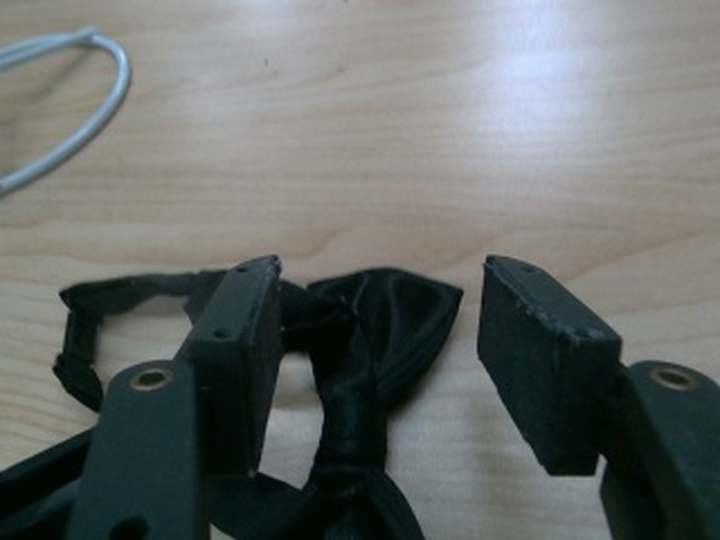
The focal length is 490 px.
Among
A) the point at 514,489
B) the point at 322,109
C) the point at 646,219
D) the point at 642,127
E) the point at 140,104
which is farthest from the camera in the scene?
the point at 140,104

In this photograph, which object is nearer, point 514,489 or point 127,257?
point 514,489

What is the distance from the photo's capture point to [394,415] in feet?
0.437

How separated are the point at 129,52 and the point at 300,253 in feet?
0.618

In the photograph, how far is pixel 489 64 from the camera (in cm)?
20.9

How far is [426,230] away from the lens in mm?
166

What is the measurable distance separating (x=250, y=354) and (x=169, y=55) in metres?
0.243

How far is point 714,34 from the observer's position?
0.196 meters

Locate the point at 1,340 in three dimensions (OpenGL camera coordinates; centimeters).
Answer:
(-12.9, -2.5, -17.0)

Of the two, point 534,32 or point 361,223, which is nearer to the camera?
point 361,223

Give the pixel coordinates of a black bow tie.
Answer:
[379,338]

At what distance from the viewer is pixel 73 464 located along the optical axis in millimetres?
65

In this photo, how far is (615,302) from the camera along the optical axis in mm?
141

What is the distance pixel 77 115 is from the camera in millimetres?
241

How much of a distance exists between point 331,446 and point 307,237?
0.260 ft

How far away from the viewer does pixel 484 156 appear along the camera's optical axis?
0.181 metres

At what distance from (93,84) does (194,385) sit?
0.251 meters

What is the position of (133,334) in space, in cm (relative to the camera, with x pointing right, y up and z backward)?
(-7.6, -2.2, -16.2)
